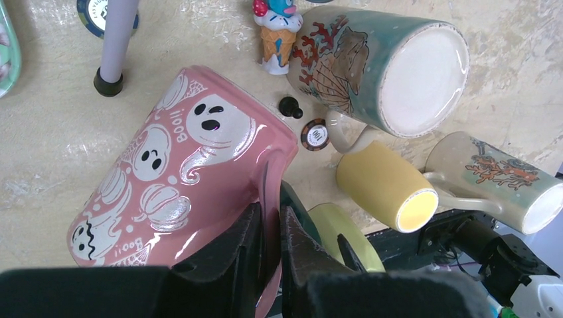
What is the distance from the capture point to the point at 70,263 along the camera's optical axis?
0.962 ft

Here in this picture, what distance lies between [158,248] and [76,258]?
42 mm

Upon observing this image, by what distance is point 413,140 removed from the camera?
0.399 metres

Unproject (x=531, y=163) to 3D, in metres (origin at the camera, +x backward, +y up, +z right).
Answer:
(-0.547, -0.004, 0.476)

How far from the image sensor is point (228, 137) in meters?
0.137

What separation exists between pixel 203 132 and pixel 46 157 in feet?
0.648

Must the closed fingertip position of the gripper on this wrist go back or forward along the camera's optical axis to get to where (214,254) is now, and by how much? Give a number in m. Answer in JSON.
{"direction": "back", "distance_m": 0.067}

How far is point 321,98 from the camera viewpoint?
24.3 cm

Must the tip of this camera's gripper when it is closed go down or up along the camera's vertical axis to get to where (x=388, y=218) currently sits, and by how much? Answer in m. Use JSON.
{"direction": "down", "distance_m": 0.037}

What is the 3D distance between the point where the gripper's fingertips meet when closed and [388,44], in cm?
11.7

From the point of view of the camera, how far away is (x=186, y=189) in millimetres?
136

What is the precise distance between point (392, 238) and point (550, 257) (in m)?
0.484

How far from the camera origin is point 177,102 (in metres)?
0.143

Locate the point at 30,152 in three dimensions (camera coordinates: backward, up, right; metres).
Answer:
(-0.237, 0.007, -0.214)

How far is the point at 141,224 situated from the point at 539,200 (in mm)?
396

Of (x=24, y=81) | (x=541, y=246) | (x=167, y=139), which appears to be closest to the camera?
(x=167, y=139)

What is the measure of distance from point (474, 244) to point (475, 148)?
20.2 cm

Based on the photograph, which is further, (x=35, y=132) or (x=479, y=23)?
(x=479, y=23)

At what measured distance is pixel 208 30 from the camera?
0.802 ft

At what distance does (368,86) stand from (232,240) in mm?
130

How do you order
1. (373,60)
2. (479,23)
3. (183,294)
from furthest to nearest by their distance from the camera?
(479,23) > (373,60) > (183,294)

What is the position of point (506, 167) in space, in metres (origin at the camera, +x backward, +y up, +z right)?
(-0.349, -0.007, 0.274)

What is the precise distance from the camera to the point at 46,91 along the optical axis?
0.729 feet

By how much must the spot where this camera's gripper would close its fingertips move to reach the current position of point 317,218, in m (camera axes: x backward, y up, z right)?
(-0.221, -0.050, 0.048)

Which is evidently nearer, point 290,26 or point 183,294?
point 183,294

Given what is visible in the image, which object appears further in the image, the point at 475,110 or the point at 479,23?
the point at 475,110

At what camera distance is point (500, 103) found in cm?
43.3
